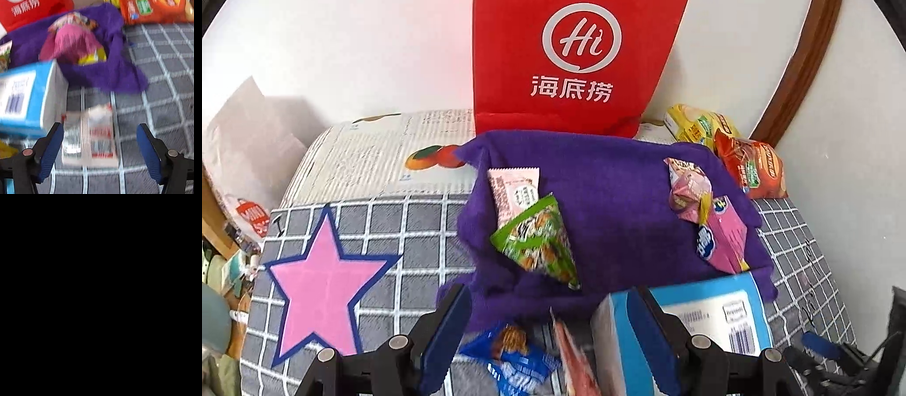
[request] how far is the cloth at <97, 71> from the white-and-red packet at <92, 134> in real life
Say it as you would aloud.
[reply] Three inches
[request] Who's farther from the camera here, the point at <48, 21> or the cloth at <97, 71>?
[reply] The point at <48, 21>
[request] which one closer to camera, the white-and-red packet at <92, 134> or the point at <157, 8>?
[reply] The white-and-red packet at <92, 134>
